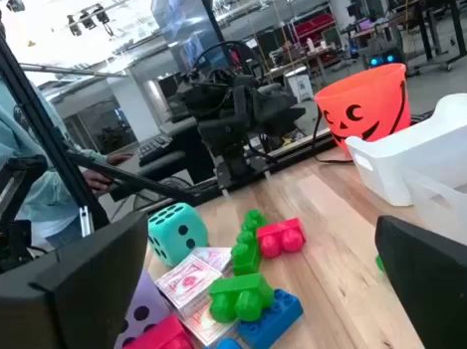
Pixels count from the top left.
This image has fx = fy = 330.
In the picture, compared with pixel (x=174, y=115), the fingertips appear lower.
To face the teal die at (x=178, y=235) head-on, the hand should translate 10.0 cm to the left and 22.4 cm down.
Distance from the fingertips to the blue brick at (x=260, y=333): 24.1 cm.
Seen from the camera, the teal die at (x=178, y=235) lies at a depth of 52.4 cm.
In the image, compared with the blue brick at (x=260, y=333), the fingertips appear higher.
